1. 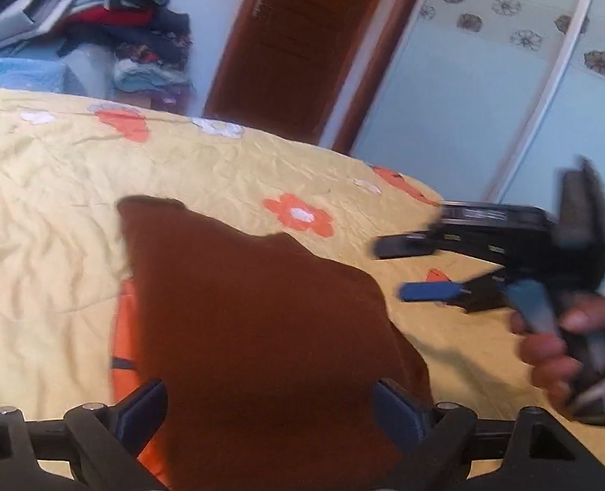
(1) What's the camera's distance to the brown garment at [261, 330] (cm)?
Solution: 24.0 centimetres.
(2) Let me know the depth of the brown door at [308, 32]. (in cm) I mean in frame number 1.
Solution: 253.8 centimetres.
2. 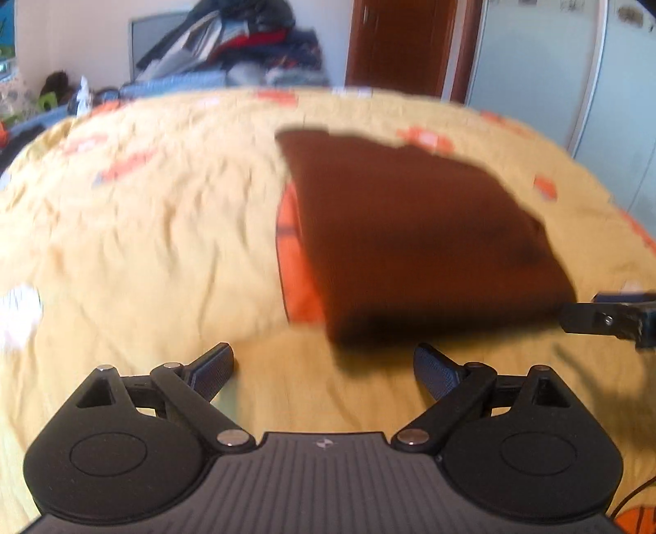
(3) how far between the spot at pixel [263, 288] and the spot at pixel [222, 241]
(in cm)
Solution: 5.7 centimetres.
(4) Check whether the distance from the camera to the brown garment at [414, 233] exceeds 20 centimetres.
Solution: No.
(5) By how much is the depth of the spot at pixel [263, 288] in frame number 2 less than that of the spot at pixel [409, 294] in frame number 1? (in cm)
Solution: 15.5 centimetres.
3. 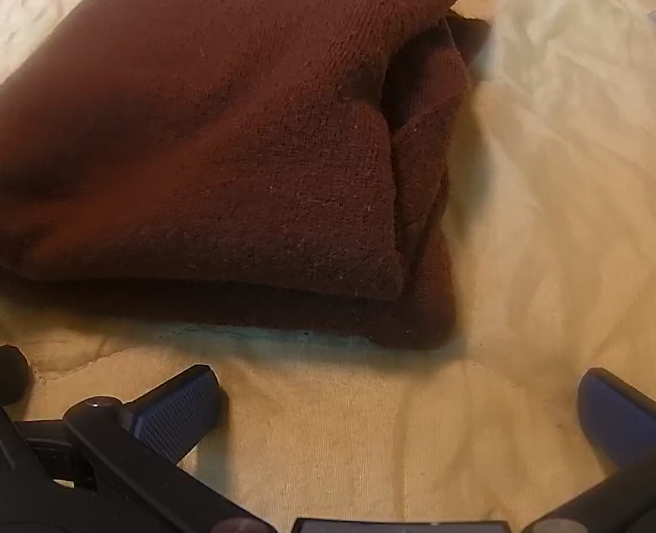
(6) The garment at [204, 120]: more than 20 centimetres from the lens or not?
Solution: No.
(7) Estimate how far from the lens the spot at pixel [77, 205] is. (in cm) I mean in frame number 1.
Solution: 34.0 centimetres.
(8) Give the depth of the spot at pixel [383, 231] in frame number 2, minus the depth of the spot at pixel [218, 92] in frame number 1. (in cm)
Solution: -232.7 centimetres.
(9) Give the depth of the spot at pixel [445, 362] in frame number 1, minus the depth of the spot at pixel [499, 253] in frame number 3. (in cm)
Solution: 19.1 centimetres.
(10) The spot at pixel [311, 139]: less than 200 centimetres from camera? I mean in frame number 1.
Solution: No.
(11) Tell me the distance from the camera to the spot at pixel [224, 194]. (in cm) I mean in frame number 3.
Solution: 15.2 centimetres.
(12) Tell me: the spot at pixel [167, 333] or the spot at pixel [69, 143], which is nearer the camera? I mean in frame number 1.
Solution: The spot at pixel [167, 333].
